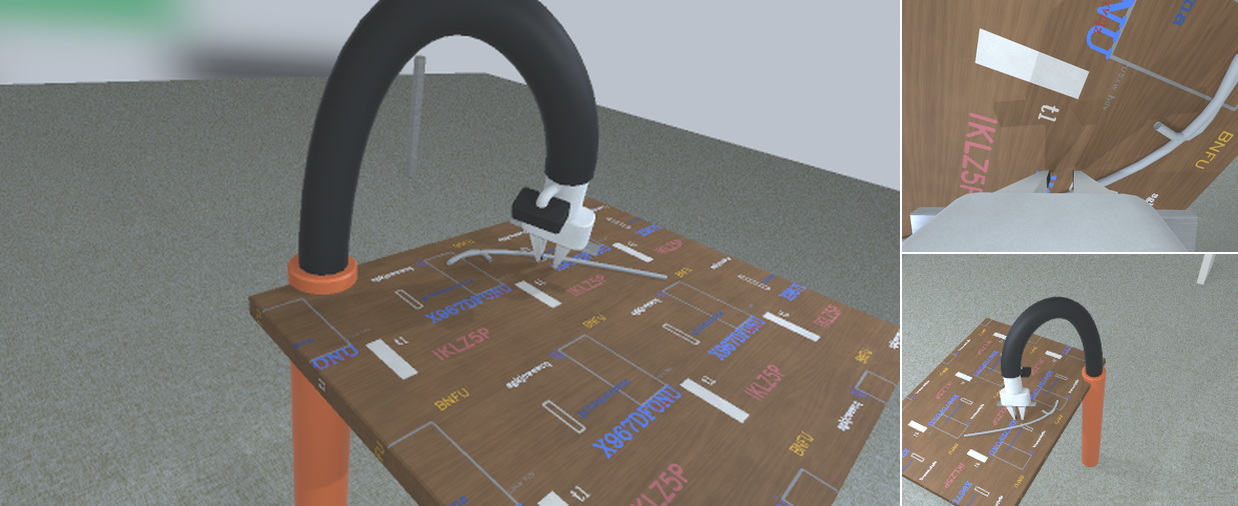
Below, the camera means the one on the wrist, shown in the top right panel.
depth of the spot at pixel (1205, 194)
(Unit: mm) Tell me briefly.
The camera sees the spot at pixel (1205, 194) at a depth of 1161 mm.
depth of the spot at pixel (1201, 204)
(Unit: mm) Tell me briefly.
The camera sees the spot at pixel (1201, 204) at a depth of 1206 mm.
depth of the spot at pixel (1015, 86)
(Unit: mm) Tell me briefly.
The camera sees the spot at pixel (1015, 86) at a depth of 112 mm.
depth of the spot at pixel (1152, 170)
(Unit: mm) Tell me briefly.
The camera sees the spot at pixel (1152, 170) at a depth of 154 mm.
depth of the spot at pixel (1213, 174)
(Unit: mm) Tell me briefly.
The camera sees the spot at pixel (1213, 174) at a depth of 161 mm.
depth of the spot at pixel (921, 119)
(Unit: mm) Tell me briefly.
The camera sees the spot at pixel (921, 119) at a depth of 118 mm.
